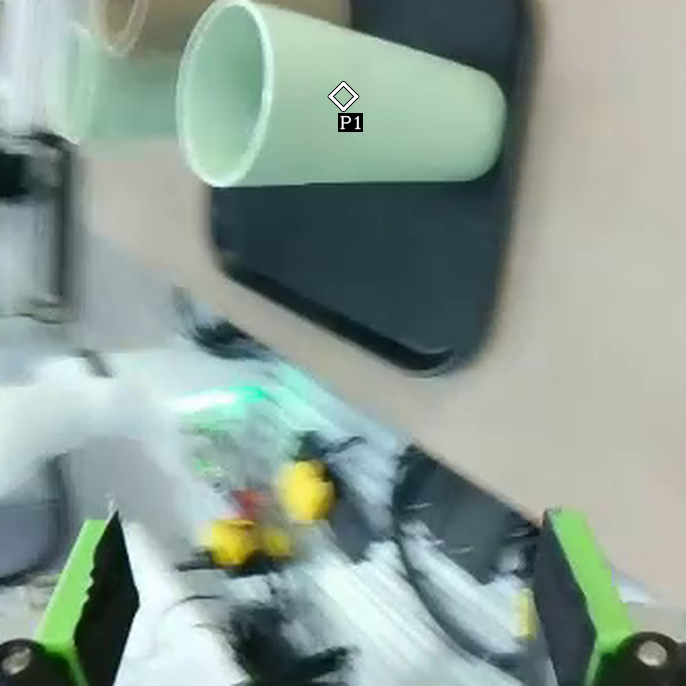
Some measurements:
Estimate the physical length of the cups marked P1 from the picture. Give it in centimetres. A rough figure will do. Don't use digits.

seventeen centimetres

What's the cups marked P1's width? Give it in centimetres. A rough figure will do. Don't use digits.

seven centimetres

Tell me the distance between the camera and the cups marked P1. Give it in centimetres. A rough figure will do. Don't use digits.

thirty-two centimetres

